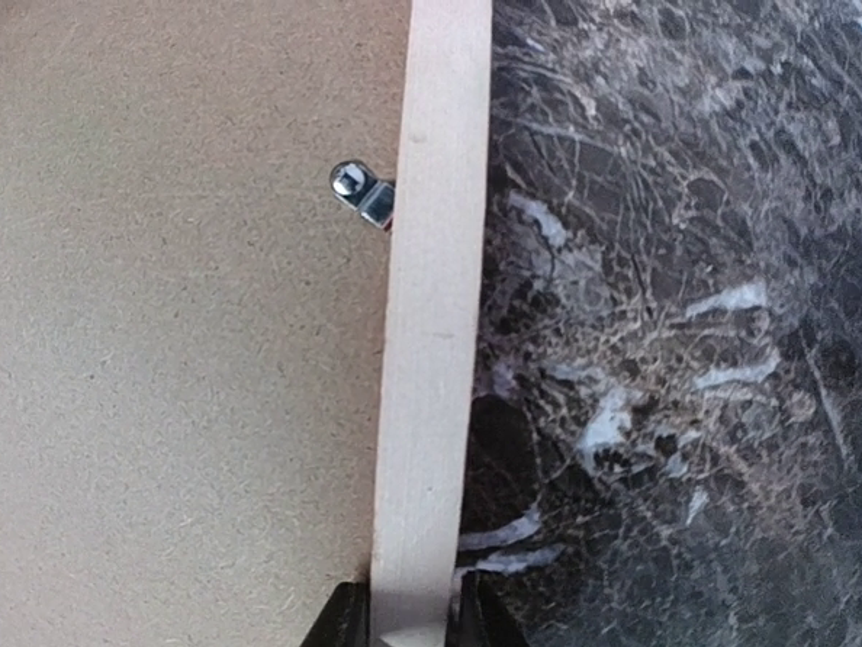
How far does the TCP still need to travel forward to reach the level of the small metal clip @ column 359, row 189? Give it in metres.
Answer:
0.034 metres.
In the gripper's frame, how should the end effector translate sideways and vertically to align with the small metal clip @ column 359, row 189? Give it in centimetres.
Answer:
Left 1.1 centimetres, up 7.5 centimetres.
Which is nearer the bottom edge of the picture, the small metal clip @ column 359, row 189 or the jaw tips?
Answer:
The jaw tips.
